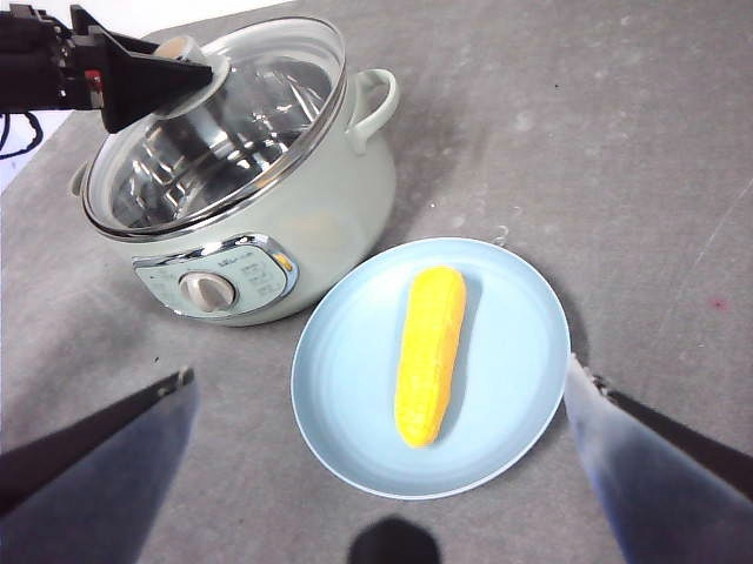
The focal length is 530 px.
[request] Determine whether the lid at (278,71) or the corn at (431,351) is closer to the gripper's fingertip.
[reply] The corn
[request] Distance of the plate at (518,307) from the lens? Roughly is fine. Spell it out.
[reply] Thirty-eight centimetres
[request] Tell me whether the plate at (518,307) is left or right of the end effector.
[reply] Right
